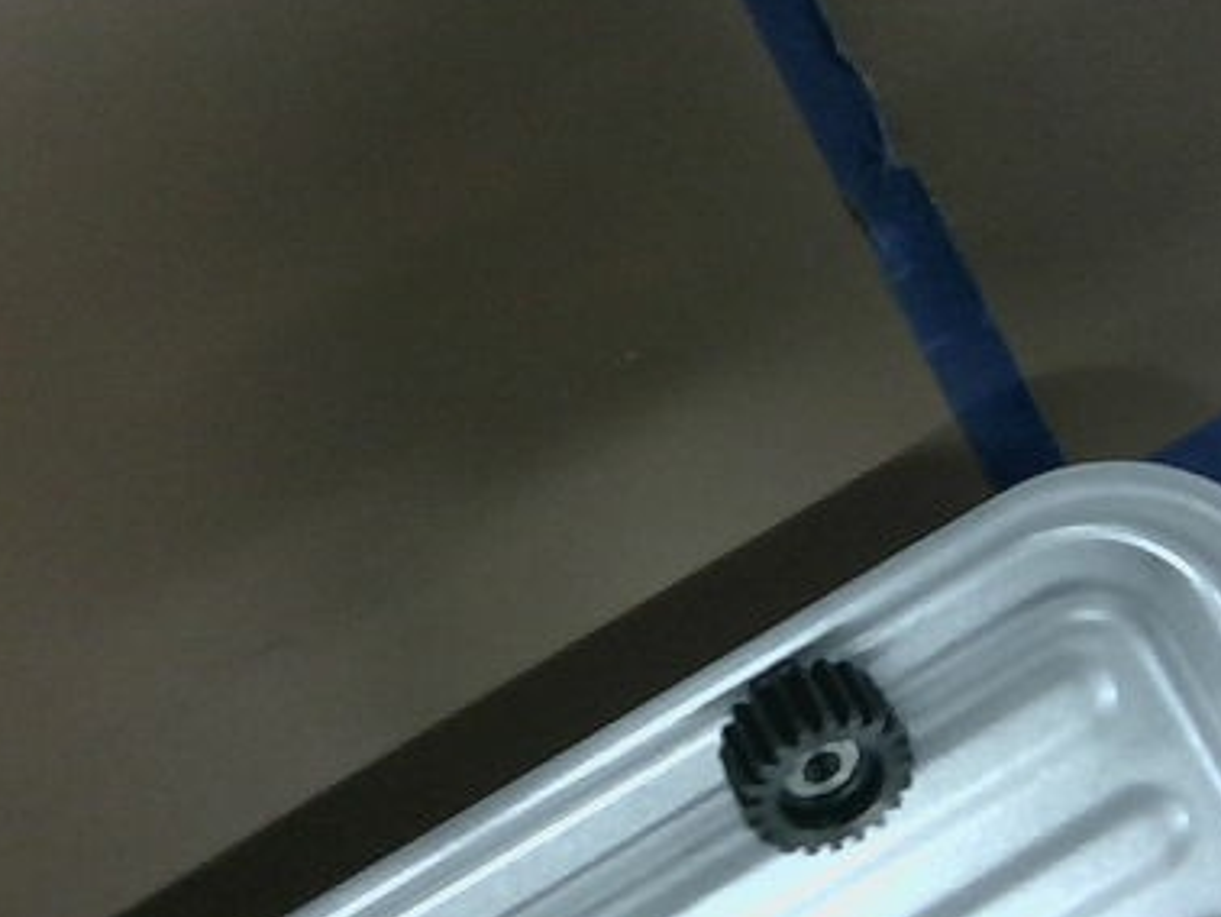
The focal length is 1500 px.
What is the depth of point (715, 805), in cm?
19.1
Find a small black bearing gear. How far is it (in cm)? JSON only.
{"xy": [815, 747], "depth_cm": 17.4}
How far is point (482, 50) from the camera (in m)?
0.183
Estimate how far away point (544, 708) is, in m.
0.190
